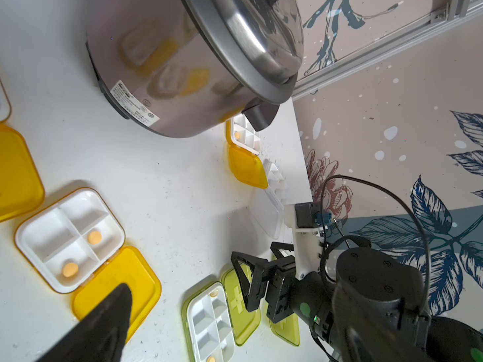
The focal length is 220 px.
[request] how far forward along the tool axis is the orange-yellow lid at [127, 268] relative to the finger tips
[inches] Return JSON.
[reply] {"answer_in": 4.1}
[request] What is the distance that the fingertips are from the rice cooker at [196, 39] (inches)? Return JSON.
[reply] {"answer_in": 6.1}
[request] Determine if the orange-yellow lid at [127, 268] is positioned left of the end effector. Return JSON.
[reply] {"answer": true}
